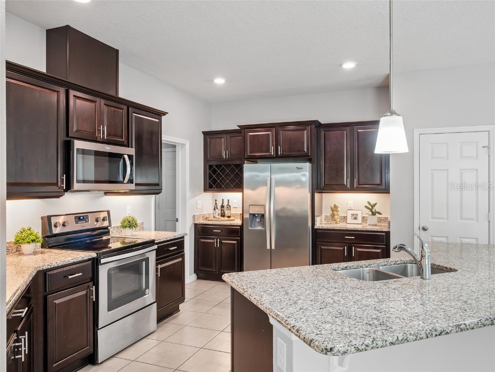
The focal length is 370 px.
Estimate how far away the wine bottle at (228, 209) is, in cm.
598.8
